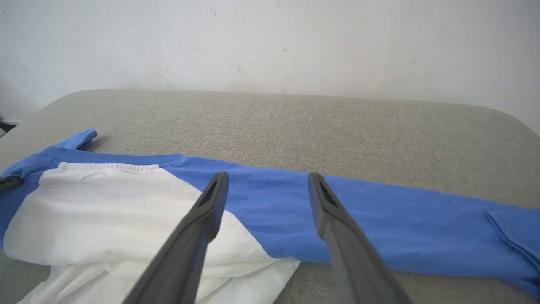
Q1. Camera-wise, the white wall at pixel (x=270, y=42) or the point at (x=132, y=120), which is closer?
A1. The point at (x=132, y=120)

